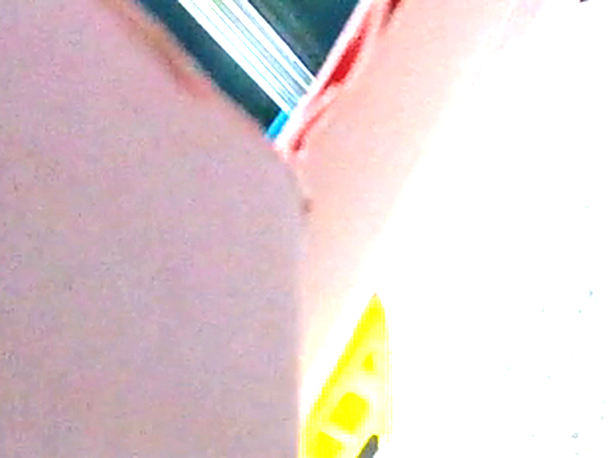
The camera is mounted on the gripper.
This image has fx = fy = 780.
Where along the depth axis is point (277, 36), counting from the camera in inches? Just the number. 34
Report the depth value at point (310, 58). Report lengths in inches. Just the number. 34
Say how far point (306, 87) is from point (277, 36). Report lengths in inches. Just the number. 3
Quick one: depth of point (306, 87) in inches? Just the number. 35
